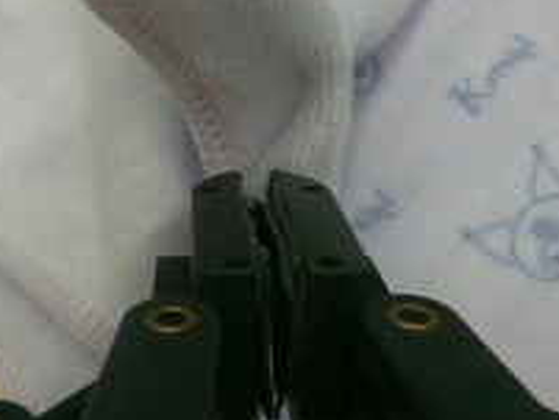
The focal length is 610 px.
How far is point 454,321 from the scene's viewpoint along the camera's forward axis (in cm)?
7.7

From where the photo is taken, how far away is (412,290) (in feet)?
0.416

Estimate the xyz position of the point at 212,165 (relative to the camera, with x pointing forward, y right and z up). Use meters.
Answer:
(0.127, -0.014, 0.009)

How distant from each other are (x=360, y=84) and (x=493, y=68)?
3.4cm

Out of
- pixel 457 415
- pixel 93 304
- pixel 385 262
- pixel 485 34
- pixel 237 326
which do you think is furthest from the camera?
pixel 485 34

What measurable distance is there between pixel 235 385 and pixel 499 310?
0.222ft

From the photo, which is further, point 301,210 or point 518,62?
point 518,62

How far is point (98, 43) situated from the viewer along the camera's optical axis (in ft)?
0.477

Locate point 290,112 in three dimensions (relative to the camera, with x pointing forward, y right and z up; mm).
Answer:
(123, 2, 19)

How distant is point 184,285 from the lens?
9.2 cm

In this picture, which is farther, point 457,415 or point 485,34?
point 485,34

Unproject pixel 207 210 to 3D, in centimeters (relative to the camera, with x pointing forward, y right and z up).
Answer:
(9.9, -1.2, 0.0)

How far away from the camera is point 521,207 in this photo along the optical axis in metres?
0.138

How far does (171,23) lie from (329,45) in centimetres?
3.0

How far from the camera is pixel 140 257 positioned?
0.115m

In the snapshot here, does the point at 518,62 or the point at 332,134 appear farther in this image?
the point at 518,62

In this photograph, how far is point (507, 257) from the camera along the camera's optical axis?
0.438 feet

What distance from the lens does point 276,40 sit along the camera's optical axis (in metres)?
0.114

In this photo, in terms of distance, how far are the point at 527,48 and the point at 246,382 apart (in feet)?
0.382

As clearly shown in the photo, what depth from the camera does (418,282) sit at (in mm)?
129

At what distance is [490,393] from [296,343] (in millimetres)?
28

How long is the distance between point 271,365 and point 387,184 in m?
0.061

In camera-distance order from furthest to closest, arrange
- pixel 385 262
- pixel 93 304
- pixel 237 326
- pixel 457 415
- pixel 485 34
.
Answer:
1. pixel 485 34
2. pixel 385 262
3. pixel 93 304
4. pixel 237 326
5. pixel 457 415
